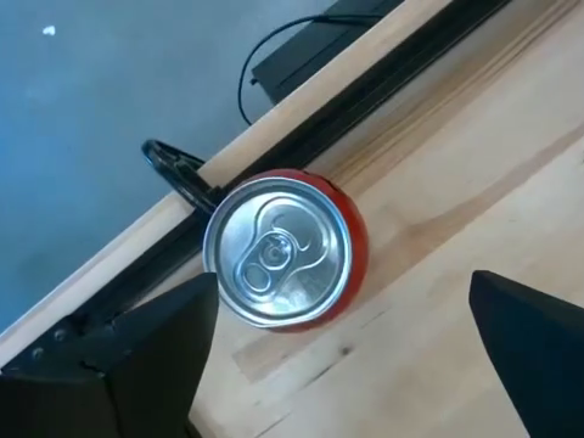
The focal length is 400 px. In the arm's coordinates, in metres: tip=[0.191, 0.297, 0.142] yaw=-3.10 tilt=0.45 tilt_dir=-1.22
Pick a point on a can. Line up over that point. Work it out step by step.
Can: pixel (286, 237)
Where the gripper would land: (353, 283)
Gap right in the picture ≈ -0.023 m
Gap up in the picture ≈ 0.016 m
Picture right, in the arm's axes = (cos(yaw), sin(yaw)) = (cos(-3.10), sin(-3.10)) = (-0.999, -0.042)
Picture up, in the arm's axes = (-sin(yaw), cos(yaw)) = (0.042, -0.999)
Move = gap right × picture right + gap up × picture up = -0.023 × (-0.999, -0.042) + 0.016 × (0.042, -0.999) = (0.024, -0.015) m
Target = tip + move = (0.191, 0.297) + (0.024, -0.015) = (0.215, 0.282) m
Distance to move = √(0.024² + (-0.015)²) = 0.028 m
Already lined up (within 0.02 m)? 0.028 ≥ 0.02, so no
